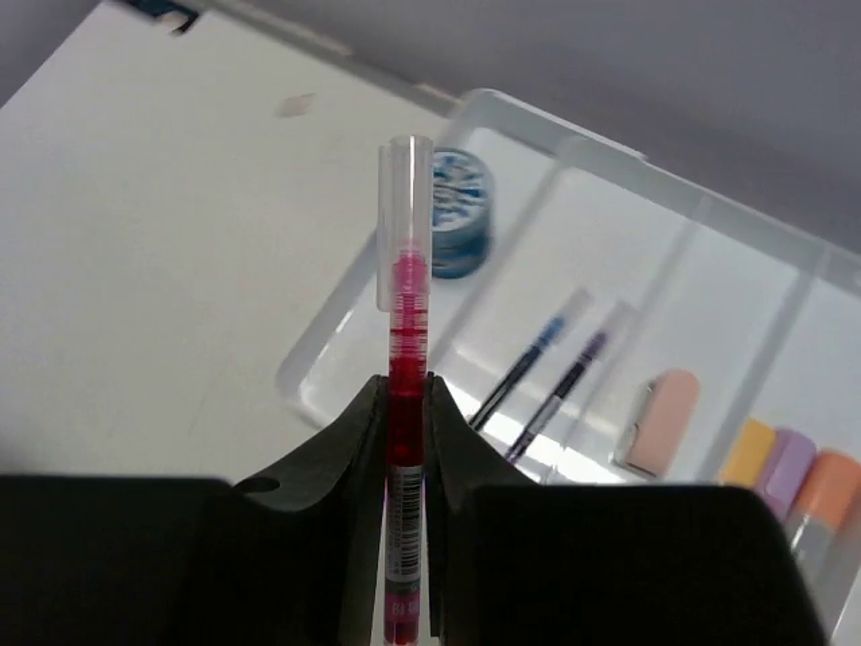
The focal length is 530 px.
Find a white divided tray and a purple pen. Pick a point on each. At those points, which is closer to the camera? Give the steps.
White divided tray: at (745, 302), depth ~ 35.9 cm
Purple pen: at (794, 451), depth ~ 31.4 cm
Compare the depths: 31.4 < 35.9
Closer to the camera: purple pen
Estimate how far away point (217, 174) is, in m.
0.451
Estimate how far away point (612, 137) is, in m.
0.386
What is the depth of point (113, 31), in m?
0.520
